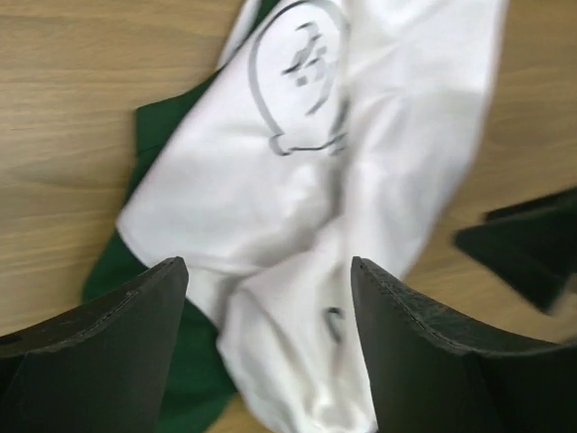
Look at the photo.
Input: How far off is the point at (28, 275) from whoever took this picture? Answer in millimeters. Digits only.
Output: 216
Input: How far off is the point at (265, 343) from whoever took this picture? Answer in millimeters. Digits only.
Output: 234
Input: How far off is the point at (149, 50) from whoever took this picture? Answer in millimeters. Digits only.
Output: 234
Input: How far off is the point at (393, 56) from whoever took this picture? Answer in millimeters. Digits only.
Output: 290
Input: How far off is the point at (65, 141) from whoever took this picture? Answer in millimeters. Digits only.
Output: 218
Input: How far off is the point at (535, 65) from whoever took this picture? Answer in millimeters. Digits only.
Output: 414
